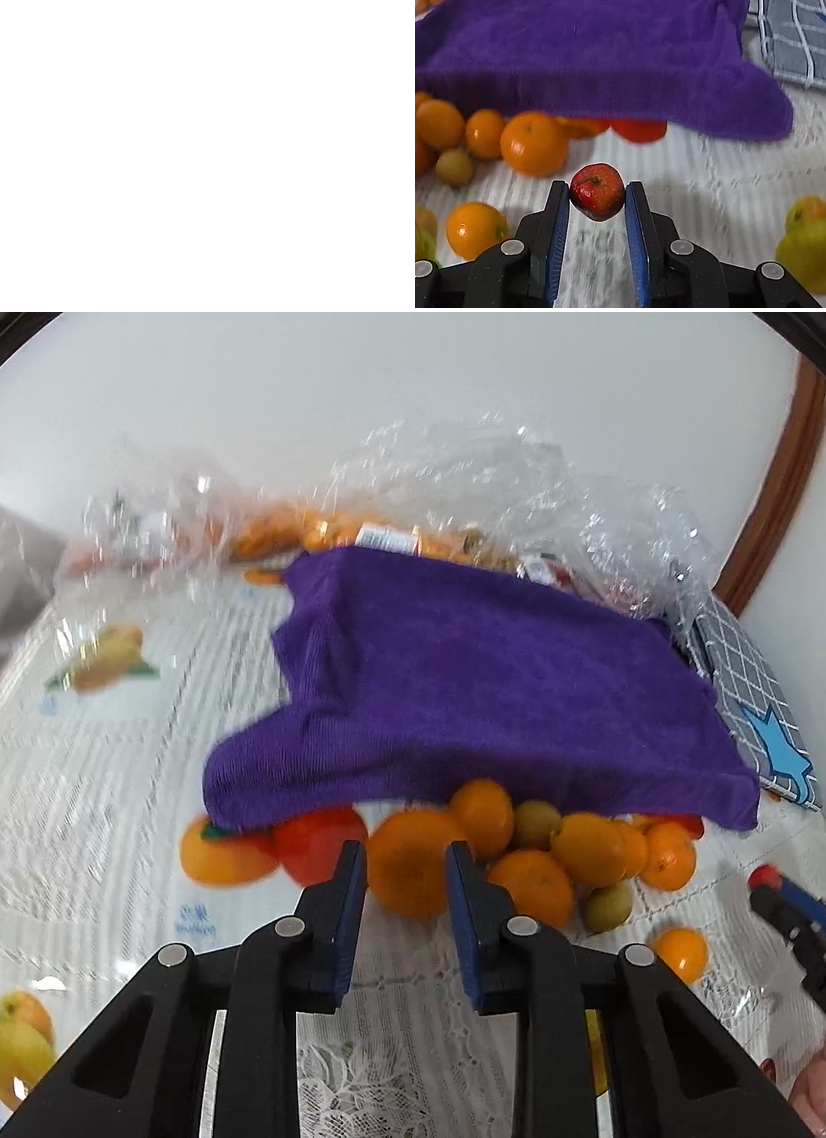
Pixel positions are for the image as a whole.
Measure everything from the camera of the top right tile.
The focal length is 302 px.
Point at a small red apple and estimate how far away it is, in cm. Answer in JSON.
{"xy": [596, 191], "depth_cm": 11.0}
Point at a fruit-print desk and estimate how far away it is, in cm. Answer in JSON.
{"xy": [713, 220], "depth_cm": 14.6}
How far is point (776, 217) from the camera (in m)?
0.138
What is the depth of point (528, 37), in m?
0.295
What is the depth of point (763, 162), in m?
0.165
